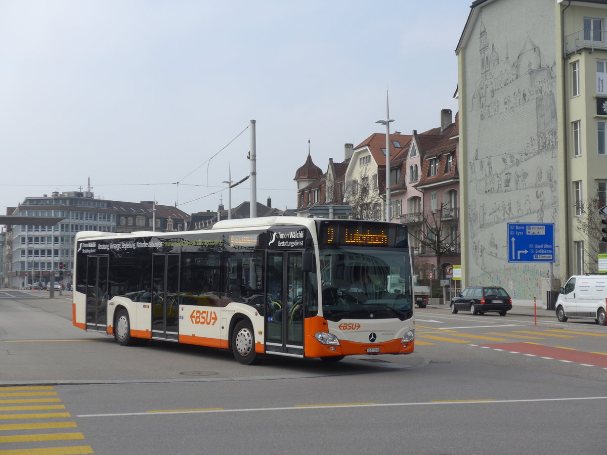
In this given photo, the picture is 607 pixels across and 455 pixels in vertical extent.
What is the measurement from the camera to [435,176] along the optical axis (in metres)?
68.2

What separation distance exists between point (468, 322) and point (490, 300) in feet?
28.1

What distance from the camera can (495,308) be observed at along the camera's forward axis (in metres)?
38.6

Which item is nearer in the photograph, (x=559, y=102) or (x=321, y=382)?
(x=321, y=382)

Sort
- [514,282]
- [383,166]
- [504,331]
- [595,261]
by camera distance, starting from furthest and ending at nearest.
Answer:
[383,166] > [514,282] > [595,261] > [504,331]

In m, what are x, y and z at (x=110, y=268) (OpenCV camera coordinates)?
(-4.90, 1.05, 20.44)

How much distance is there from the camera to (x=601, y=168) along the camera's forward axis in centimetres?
4453

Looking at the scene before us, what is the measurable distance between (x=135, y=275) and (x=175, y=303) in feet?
6.98

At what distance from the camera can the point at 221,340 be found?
16094 millimetres

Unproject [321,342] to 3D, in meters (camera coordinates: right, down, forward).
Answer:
(0.31, 1.95, 13.69)

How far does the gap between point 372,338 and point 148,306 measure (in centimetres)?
658

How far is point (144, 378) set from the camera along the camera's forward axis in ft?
43.9

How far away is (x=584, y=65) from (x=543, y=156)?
232 inches

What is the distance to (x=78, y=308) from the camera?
22.0 meters

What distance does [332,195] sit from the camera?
73250mm

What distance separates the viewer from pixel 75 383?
12.5 metres

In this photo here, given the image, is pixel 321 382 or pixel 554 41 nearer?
pixel 321 382

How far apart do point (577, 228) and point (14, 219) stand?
46305mm

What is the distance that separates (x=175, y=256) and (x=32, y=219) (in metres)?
53.1

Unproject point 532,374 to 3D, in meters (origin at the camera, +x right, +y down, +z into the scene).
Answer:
(4.04, 2.60, 14.20)

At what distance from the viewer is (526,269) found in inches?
1965

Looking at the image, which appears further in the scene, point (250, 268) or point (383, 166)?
point (383, 166)

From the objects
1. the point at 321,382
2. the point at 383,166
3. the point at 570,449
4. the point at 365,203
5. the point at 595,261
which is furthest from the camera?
the point at 383,166
